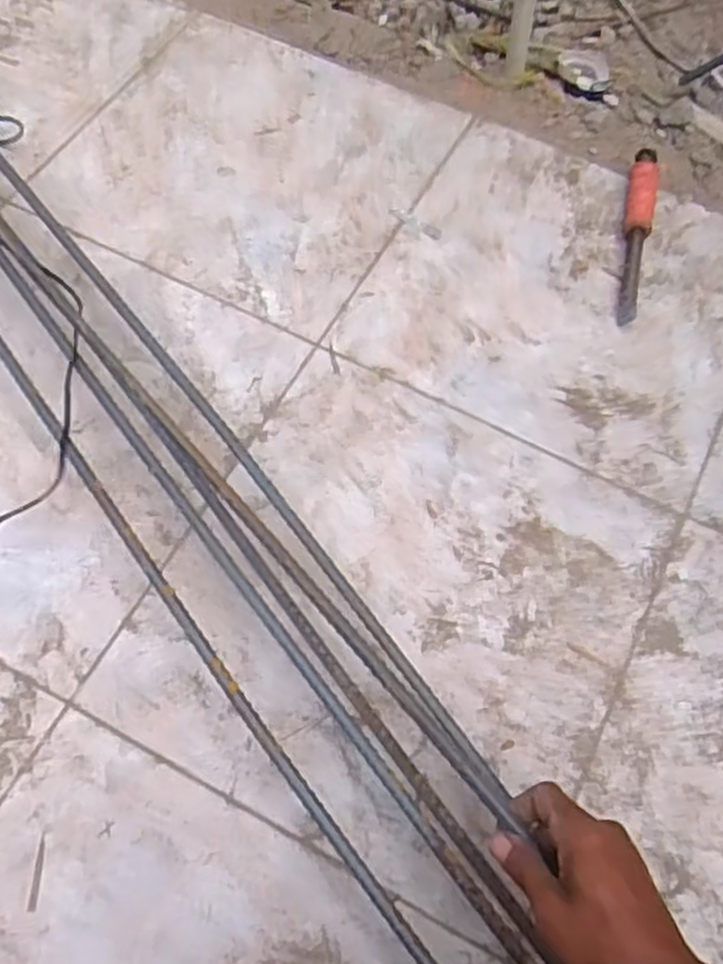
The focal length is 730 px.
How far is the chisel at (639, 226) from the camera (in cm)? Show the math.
Edges: (648, 148), (623, 326)
Real size ≈ 19.8 cm
Size in the image = √((648 - 623)² + (326 - 148)²) = 180 px
Distance from the camera = focal length · real size / size in the image = 730 · 19.8 / 180 = 80.3 cm
